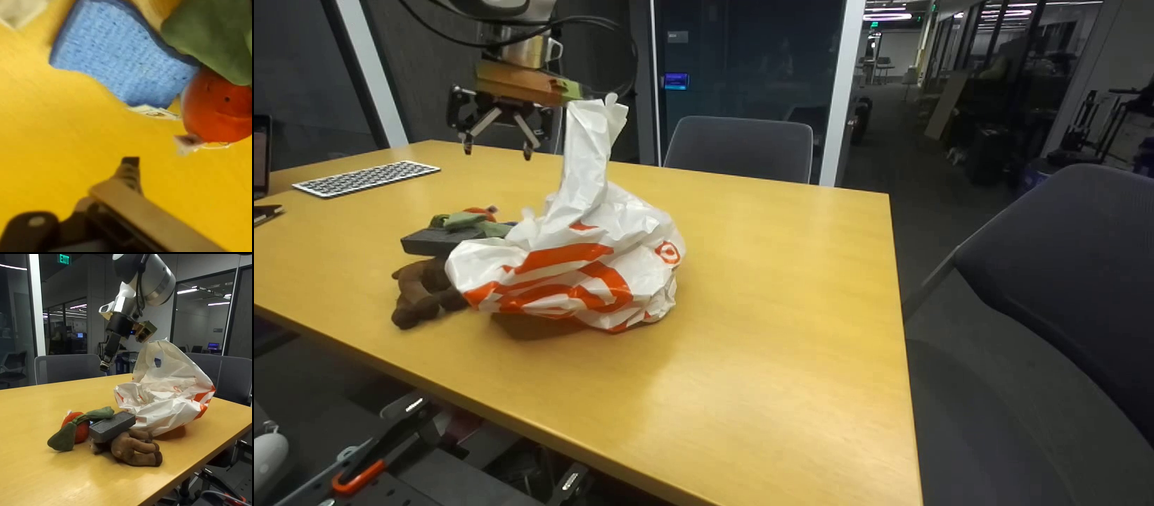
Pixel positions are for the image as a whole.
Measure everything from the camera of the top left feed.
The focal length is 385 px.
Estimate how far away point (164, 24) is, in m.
0.298
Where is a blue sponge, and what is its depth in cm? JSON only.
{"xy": [126, 50], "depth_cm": 30.4}
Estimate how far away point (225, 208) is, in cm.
50.0
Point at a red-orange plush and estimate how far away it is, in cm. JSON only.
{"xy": [220, 110], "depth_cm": 29.6}
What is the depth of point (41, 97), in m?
0.329
